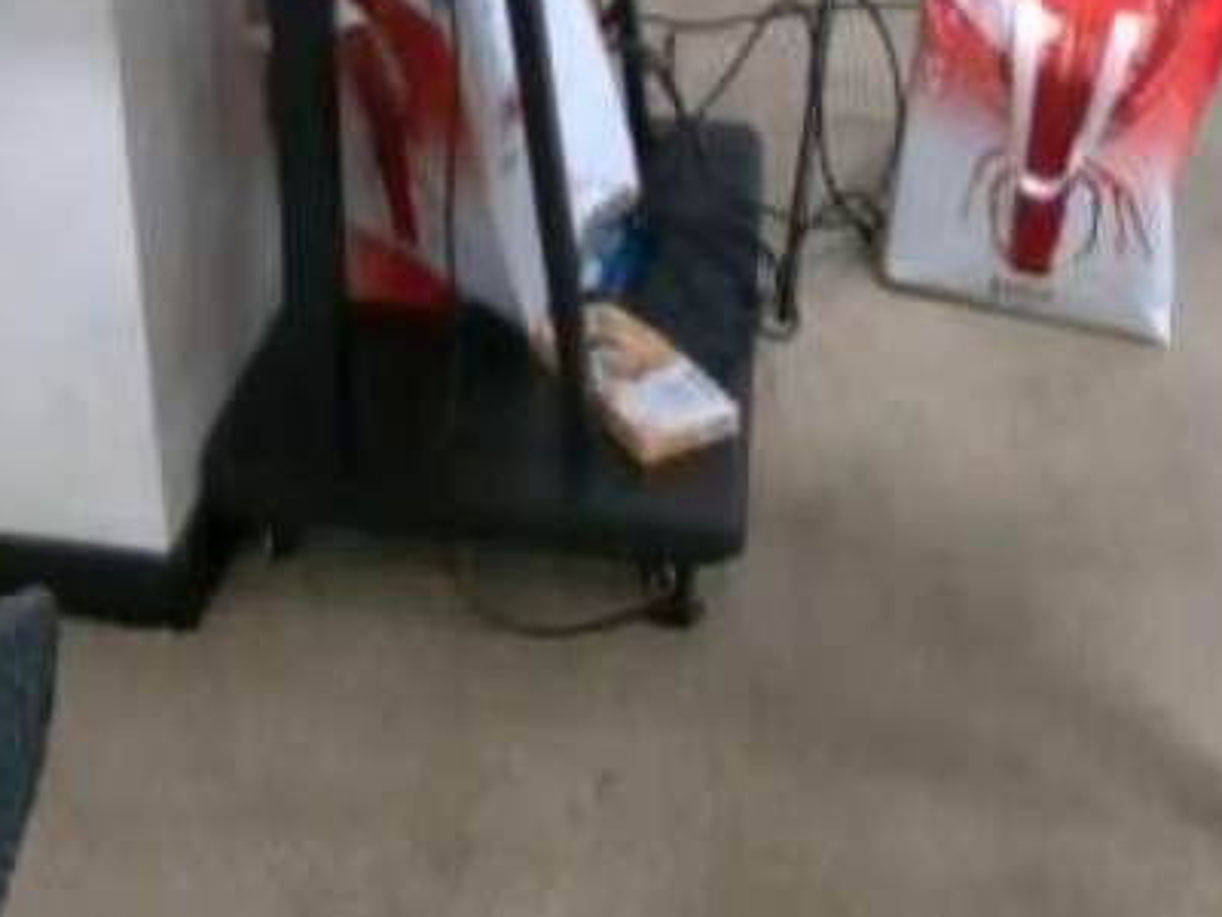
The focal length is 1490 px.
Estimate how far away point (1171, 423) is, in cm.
137.1
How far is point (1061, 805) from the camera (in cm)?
100.1
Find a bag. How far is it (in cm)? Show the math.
Pixel: (1082, 16)
Edges: (916, 76), (1194, 132)
Size in the image = √((1194 - 916)² + (132 - 76)²) = 284 px
True size ≈ 25.9 cm
Depth = focal length · true size / size in the image = 1490 · 25.9 / 284 = 135.9 cm
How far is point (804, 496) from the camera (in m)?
1.258
